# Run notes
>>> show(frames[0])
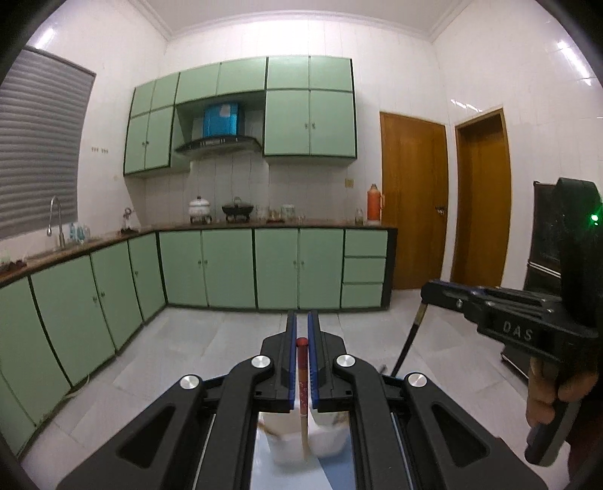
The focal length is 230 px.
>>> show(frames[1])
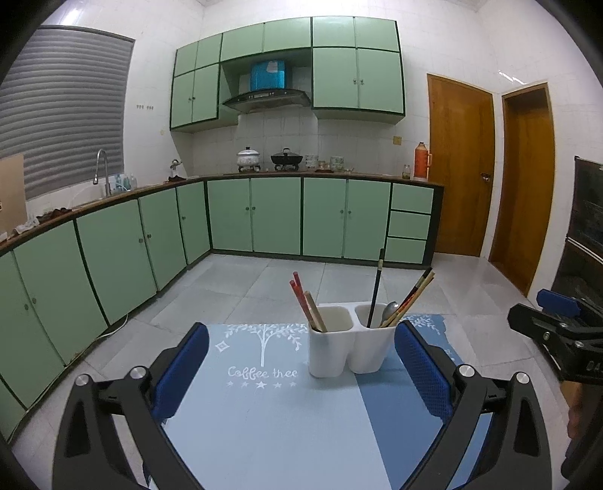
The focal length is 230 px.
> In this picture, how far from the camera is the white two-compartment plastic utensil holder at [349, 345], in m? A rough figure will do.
0.4m
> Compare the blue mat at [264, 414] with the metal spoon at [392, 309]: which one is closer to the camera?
the blue mat
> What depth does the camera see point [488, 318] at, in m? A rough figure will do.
1.2m
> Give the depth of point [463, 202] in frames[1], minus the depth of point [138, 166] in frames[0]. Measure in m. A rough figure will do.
0.3m
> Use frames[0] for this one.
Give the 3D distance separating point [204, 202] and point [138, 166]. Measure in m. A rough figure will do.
0.9m
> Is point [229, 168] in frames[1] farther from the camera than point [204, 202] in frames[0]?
yes
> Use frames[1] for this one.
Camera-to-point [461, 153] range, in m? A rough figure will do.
1.9m
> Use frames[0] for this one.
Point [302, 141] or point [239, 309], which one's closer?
point [302, 141]
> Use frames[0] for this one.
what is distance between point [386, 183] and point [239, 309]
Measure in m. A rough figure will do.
1.9m
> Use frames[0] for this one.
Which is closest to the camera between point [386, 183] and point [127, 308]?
point [127, 308]
